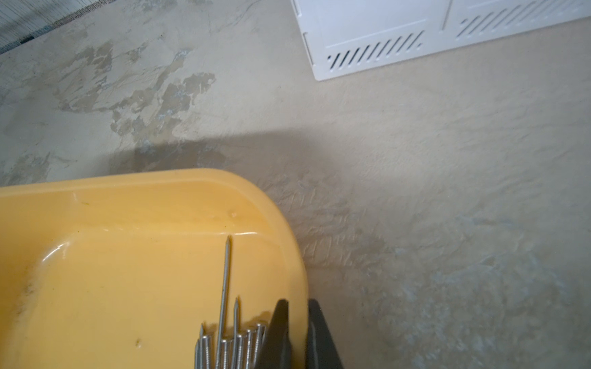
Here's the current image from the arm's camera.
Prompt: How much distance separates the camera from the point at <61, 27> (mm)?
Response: ~364 millimeters

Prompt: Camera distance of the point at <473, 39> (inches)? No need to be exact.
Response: ~6 inches

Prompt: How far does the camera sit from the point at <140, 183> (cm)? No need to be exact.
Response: ~12 centimeters

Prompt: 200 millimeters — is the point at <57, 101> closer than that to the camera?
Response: nope

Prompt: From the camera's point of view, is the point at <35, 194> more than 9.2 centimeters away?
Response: yep

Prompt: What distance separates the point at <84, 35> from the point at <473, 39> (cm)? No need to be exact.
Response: ~47 centimeters

